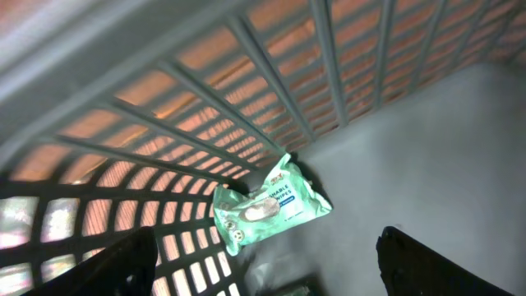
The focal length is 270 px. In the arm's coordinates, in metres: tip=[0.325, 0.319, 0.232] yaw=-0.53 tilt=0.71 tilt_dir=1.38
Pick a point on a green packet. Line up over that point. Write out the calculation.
Green packet: at (255, 216)
Spot straight below the gripper: (313, 218)
Offset right in the image ~ -0.059 m
Offset up in the image ~ 0.001 m
Image right, in the arm's axes = (cos(yaw), sin(yaw)) = (cos(-0.53), sin(-0.53)) = (0.863, -0.506)
Image up, in the arm's axes = (-sin(yaw), cos(yaw)) = (0.506, 0.863)
Move = offset right * image right + offset up * image up = -0.059 * (0.863, -0.506) + 0.001 * (0.506, 0.863) = (-0.050, 0.031) m
New position = tip + move = (0.325, 0.319) + (-0.050, 0.031) = (0.275, 0.350) m
Length of the move = sqrt((-0.050)**2 + 0.031**2) = 0.059 m
Lined up to begin with (within 0.02 m)? 0.059 >= 0.02, so no
